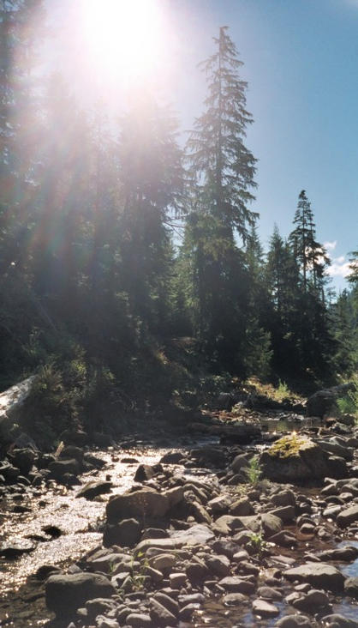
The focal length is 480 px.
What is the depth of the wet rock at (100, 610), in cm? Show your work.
Edges: (87, 614), (115, 603)
Real size: about 26.2 cm
Size in the image = sqrt((115 - 87)^2 + (614 - 603)^2) = 30 px
Depth = focal length * real size / size in the image = 480 * 26.2 / 30 = 419.2 cm
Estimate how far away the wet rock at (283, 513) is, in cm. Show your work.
Edges: (270, 513), (296, 513)
Real size: about 37.1 cm
Size in the image = 296 - 270 = 26 px
Depth = focal length * real size / size in the image = 480 * 37.1 / 26 = 684.9 cm
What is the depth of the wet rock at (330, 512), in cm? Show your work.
Edges: (322, 514), (341, 510)
Real size: about 28.4 cm
Size in the image = sqrt((341 - 322)^2 + (514 - 510)^2) = 19 px
Depth = focal length * real size / size in the image = 480 * 28.4 / 19 = 717.5 cm
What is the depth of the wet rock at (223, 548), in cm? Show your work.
Edges: (213, 543), (236, 552)
Real size: about 29.2 cm
Size in the image = sqrt((236 - 213)^2 + (552 - 543)^2) = 25 px
Depth = focal length * real size / size in the image = 480 * 29.2 / 25 = 560.6 cm
